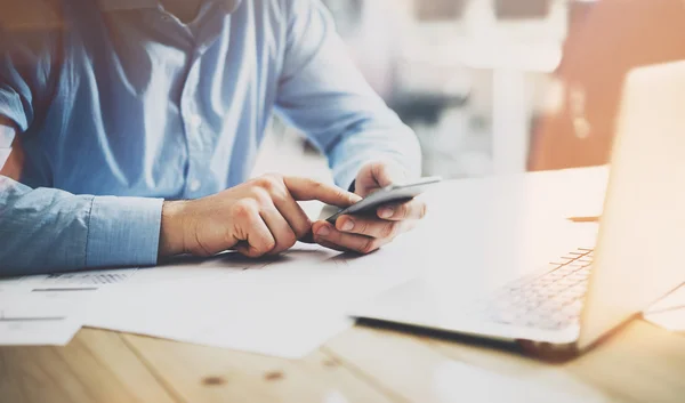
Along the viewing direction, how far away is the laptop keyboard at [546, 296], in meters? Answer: That's 0.827 m.
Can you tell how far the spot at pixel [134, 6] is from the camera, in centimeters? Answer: I'd estimate 129.4 cm.
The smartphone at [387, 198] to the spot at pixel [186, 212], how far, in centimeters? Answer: They're about 22.8 cm apart.
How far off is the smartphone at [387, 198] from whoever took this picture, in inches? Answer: The depth is 38.2 in.
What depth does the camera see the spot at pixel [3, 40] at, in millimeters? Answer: About 1186 mm.
